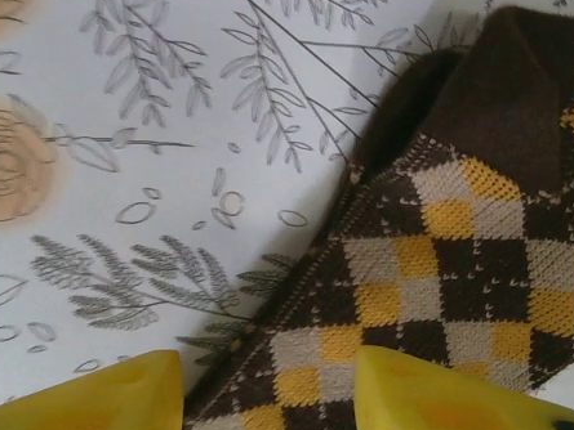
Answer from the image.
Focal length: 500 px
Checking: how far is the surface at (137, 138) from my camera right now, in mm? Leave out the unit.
116

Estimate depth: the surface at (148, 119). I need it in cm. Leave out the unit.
12

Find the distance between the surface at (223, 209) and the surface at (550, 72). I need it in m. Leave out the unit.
0.09

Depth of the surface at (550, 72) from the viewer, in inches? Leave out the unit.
5

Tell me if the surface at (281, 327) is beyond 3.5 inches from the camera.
Yes

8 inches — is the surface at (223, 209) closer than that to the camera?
Yes

